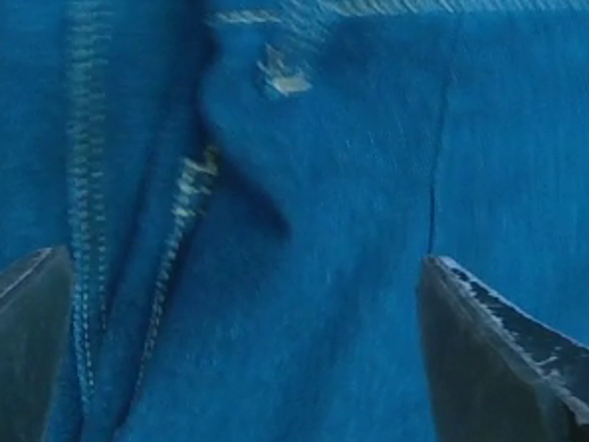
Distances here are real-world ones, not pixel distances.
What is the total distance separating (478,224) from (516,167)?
21mm

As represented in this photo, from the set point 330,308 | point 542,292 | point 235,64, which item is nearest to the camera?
point 235,64

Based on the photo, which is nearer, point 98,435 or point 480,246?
point 98,435

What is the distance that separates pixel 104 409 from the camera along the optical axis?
22.1 centimetres

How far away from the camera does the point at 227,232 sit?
21.9 cm

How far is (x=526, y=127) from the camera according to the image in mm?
237

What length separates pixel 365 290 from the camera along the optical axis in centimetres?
23.0

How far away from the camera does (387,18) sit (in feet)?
0.704

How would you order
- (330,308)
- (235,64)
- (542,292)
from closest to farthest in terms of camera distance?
(235,64), (330,308), (542,292)

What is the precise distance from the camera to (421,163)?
0.229 m

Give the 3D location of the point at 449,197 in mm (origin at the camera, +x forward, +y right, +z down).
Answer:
(234, 47, -8)

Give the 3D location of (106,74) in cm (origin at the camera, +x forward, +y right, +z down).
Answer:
(20.6, -5.1, -4.0)

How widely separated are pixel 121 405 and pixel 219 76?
0.096m

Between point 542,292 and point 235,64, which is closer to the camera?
point 235,64

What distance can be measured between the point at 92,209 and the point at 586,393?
0.519 feet

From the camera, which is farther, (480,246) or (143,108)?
(480,246)

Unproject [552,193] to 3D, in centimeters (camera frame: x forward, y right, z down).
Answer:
(24.4, 8.1, -0.9)

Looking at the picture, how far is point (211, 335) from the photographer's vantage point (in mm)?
222

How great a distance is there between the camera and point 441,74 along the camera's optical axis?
22.5cm

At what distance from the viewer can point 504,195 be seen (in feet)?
0.786

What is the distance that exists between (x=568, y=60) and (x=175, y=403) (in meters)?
0.155

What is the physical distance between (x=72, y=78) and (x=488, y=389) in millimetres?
149

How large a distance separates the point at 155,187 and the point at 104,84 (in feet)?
0.103
